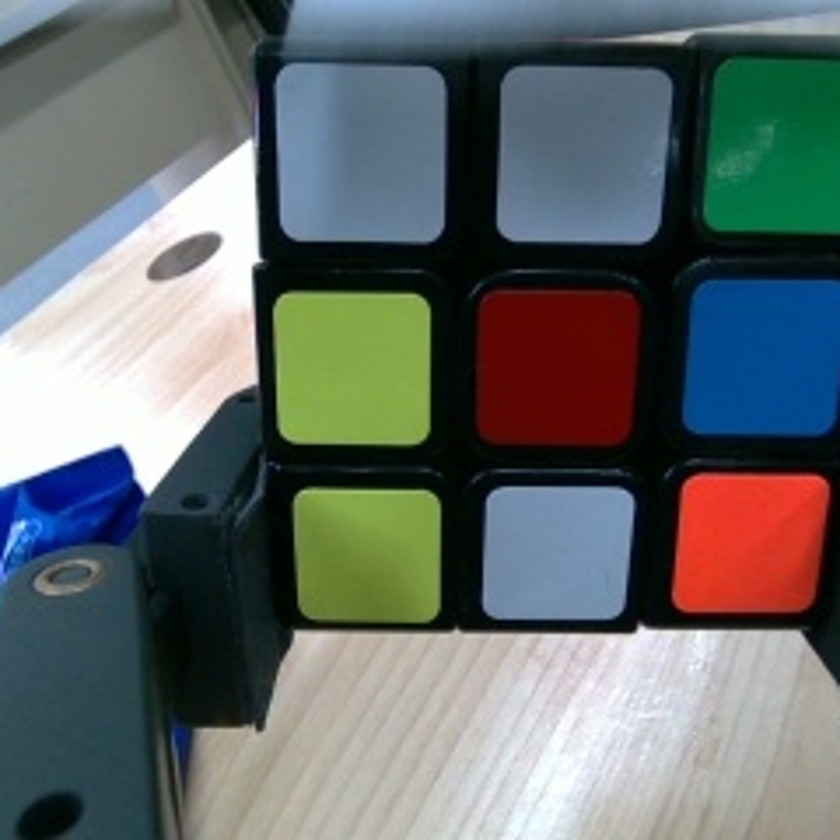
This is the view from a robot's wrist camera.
From the viewpoint of this photo, the cube at 561,330 is 3.0 inches away.
Side to side, the width of the cube at 561,330 is about 0.6 inches.
